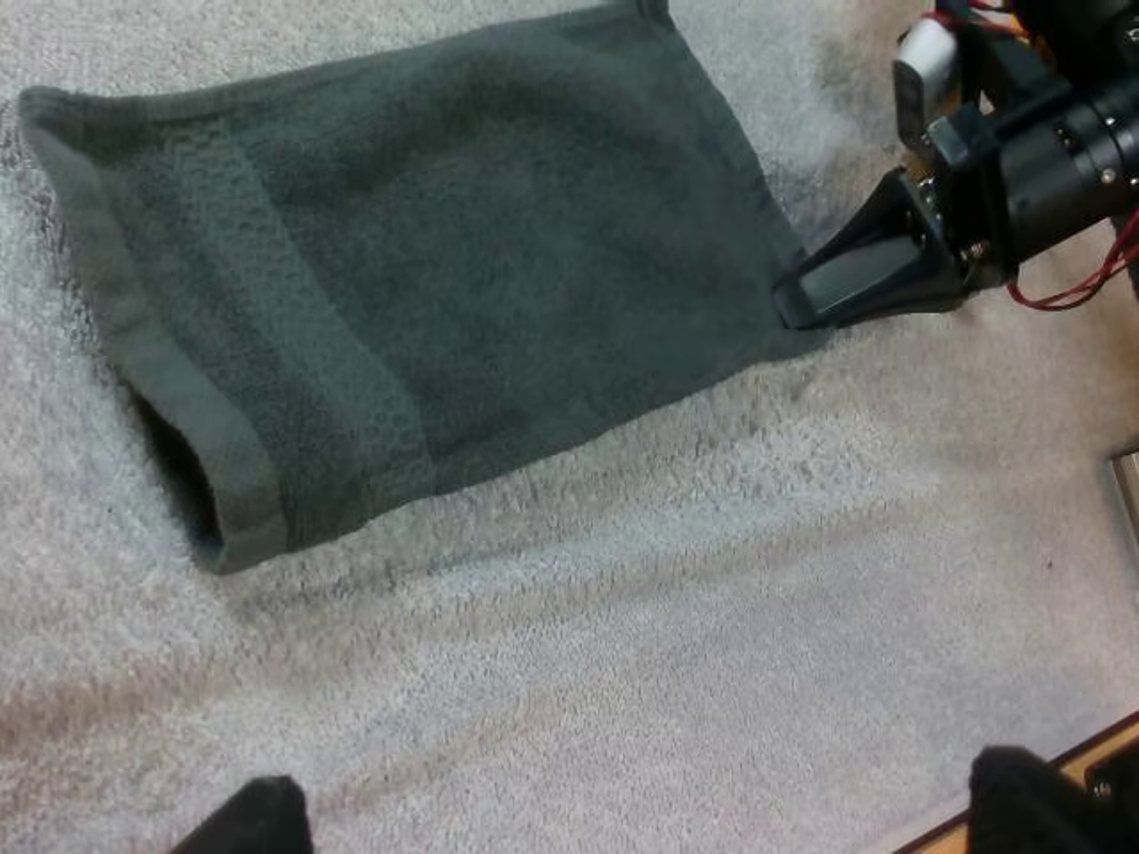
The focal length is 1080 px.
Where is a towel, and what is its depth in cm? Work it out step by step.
Location: (428, 269)
Endpoints: (361, 58), (517, 467)
Size in the image = sqrt((517 - 361)^2 + (467 - 58)^2) = 438 px
Physical size: about 14.4 cm
Distance from the camera = focal length * physical size / size in the image = 1080 * 14.4 / 438 = 35.5 cm
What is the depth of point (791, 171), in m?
0.46
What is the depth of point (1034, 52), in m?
0.42
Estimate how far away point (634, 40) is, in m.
0.42
